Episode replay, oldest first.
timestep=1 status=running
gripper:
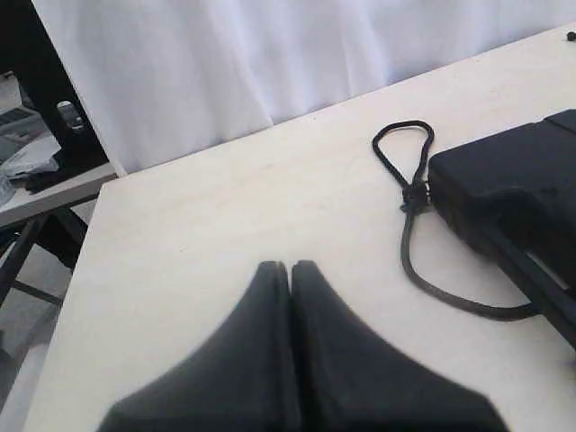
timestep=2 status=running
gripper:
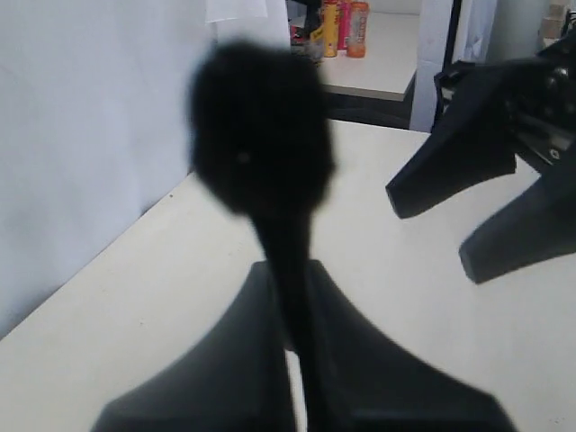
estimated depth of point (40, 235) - 49.8 centimetres
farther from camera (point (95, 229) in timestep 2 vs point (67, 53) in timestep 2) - point (95, 229) in timestep 2
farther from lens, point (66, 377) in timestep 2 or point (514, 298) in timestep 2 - point (514, 298) in timestep 2
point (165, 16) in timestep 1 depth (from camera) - 55.2 centimetres
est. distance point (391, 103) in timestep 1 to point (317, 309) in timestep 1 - 58.6 centimetres
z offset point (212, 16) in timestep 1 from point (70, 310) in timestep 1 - 12.1 centimetres
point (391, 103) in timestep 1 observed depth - 63.4 centimetres
